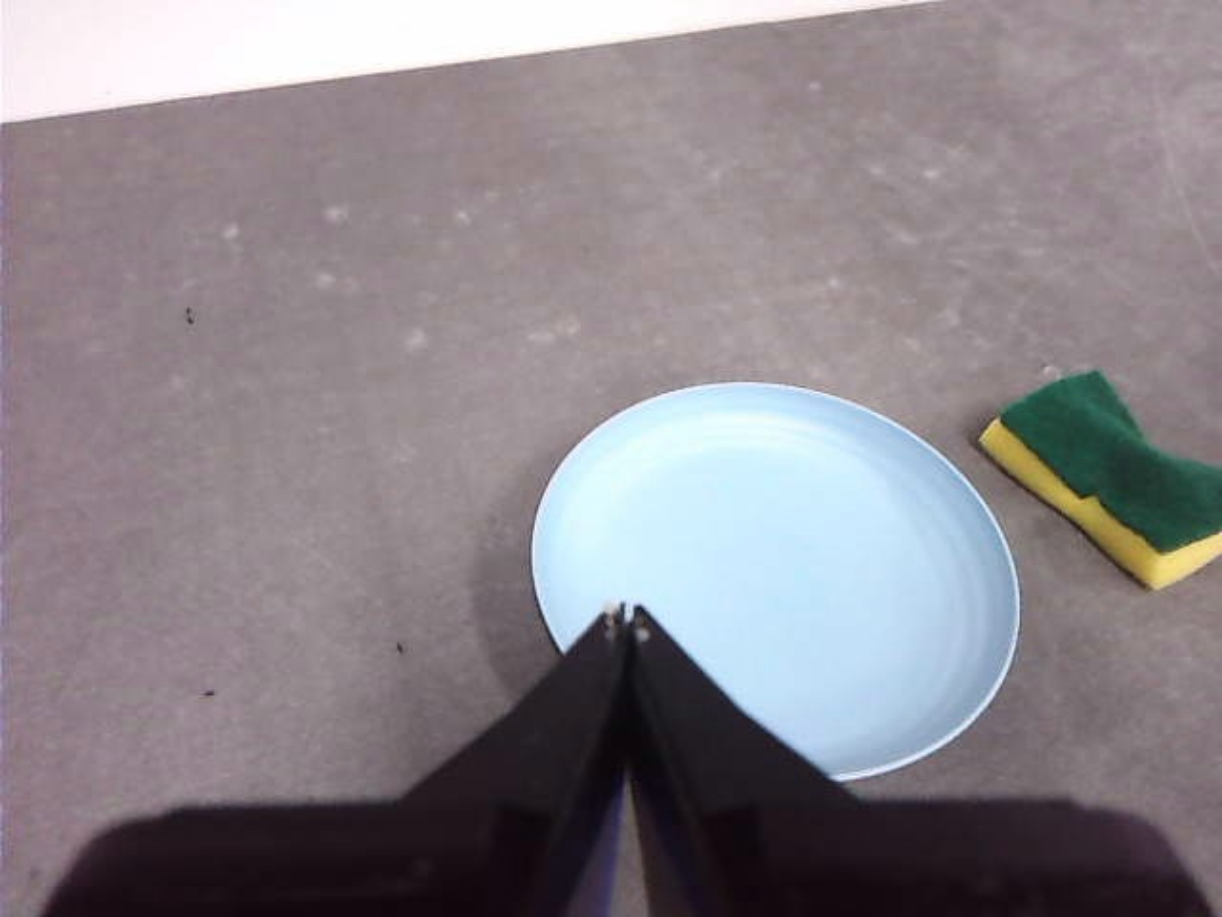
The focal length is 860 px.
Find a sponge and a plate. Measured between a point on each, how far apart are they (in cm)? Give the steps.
Sponge: at (1072, 440), depth ≈ 41.6 cm
Plate: at (804, 543), depth ≈ 40.2 cm
Gap in the image plane ≈ 13.9 cm
Depth gap = 41.6 − 40.2 = 1.4 cm
Distance = √(gap in the image plane² + depth gap²) = √(13.9² + 1.4²) = 14.0 cm
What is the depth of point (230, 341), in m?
0.489
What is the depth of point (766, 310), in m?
0.526
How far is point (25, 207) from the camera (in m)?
0.571
